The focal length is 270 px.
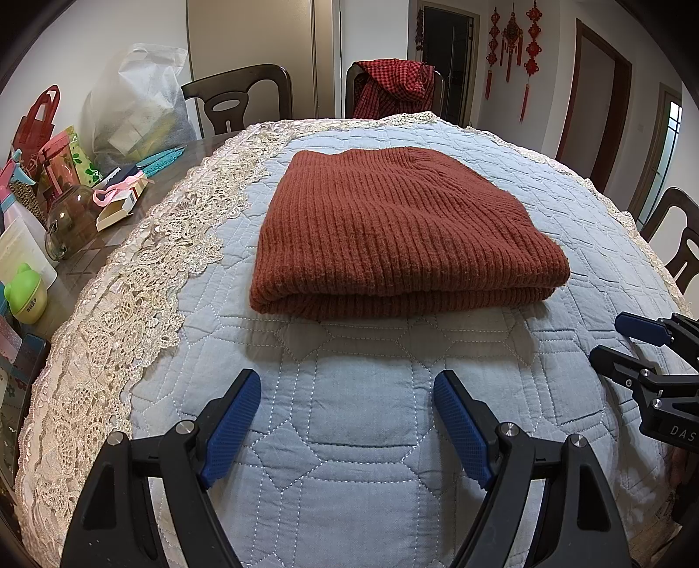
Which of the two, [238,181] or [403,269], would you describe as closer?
[403,269]

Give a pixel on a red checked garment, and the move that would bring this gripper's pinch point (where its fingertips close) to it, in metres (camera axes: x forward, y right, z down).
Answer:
[393,87], offset (0.608, 0.174, -0.806)

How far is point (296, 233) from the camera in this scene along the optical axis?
5.04 inches

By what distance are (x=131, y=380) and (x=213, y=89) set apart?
815 millimetres

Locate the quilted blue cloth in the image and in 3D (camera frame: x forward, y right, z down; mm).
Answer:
(350, 459), at (94, 2, 63)

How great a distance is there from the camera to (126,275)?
0.17 meters

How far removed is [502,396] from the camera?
0.358 feet

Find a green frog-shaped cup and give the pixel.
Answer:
[25, 296]

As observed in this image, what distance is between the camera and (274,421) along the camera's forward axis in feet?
0.34

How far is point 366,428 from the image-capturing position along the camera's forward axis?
0.338 feet

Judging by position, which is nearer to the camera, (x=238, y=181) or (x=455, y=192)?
(x=455, y=192)

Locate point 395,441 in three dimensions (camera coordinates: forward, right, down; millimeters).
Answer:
(99, 21, 58)

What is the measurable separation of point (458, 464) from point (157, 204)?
0.39 meters

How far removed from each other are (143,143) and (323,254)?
27.23 inches

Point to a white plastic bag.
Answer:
[139, 101]

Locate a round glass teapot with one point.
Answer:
(71, 219)

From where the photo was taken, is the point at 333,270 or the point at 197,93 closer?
the point at 333,270

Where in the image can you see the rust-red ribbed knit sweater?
[402,231]

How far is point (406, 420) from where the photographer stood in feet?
0.34

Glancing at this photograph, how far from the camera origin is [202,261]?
17.3 cm

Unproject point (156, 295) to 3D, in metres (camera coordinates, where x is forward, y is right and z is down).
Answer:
(0.151, -0.129, -0.004)

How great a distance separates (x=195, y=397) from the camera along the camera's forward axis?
4.24 inches

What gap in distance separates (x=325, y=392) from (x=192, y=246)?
163 millimetres
